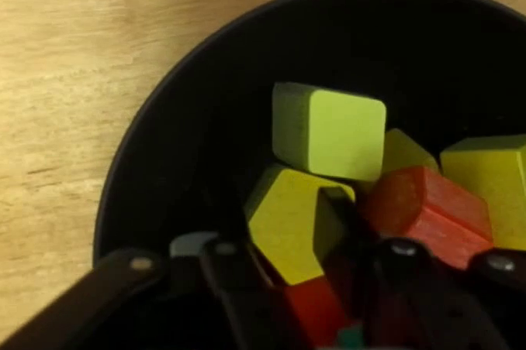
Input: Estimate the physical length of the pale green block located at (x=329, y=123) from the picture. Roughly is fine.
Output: I'd say 4 cm.
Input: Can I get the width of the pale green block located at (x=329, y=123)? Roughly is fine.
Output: Somewhere near 3 cm.
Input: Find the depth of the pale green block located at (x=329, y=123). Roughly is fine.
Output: Close to 19 cm.
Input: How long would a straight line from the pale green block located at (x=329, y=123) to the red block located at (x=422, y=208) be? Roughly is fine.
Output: It comes to 4 cm.
